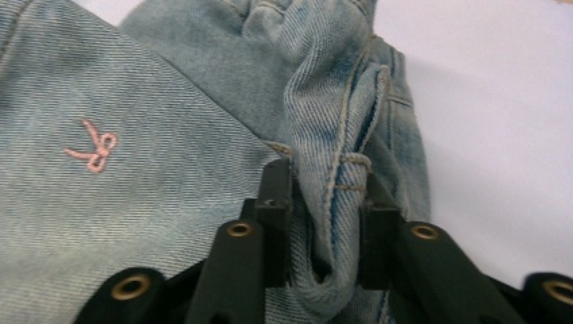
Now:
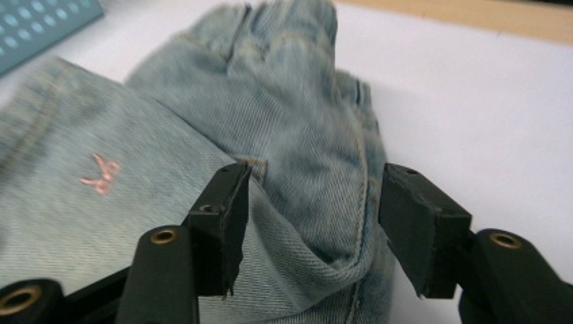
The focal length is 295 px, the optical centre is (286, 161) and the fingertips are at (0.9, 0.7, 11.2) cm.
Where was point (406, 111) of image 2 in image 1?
[447, 92]
